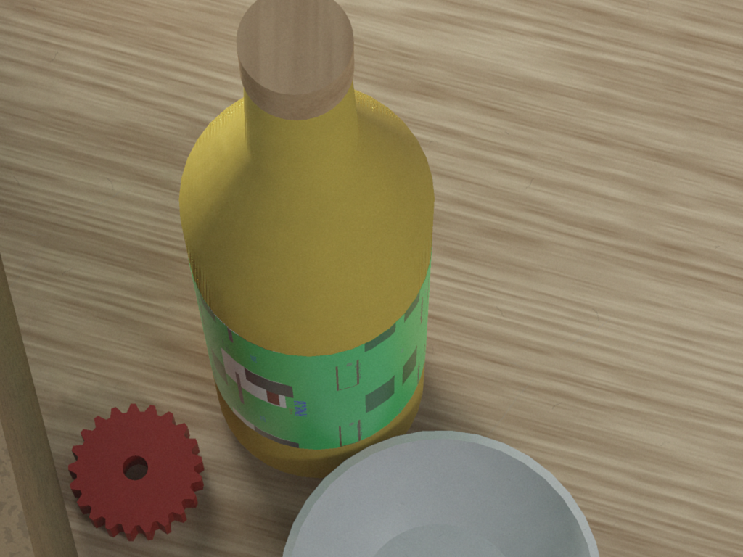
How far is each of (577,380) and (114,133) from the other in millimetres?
198

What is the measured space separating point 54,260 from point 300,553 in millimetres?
152

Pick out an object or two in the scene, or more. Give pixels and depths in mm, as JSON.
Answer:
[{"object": "gear", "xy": [128, 450], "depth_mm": 921}]

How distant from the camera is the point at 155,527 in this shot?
0.920 m

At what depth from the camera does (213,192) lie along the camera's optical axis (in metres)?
0.740

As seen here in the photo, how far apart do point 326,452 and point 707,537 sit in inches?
5.57

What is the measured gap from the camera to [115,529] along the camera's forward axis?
916 millimetres

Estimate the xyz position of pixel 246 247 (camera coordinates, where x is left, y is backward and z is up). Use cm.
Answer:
(3.6, -73.8, 0.9)

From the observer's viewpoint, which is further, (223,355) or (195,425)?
(195,425)

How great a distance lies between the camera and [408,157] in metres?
0.753

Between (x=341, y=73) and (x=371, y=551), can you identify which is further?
(x=371, y=551)

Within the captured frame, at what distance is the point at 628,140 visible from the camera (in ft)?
3.190

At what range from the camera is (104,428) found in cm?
92.3

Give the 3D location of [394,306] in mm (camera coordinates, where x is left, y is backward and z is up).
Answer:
(-7, -775, -8)

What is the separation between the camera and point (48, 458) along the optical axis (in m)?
0.901

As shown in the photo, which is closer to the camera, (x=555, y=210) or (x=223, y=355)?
(x=223, y=355)

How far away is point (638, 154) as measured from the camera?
0.970 m

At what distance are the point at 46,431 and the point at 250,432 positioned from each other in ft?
0.271
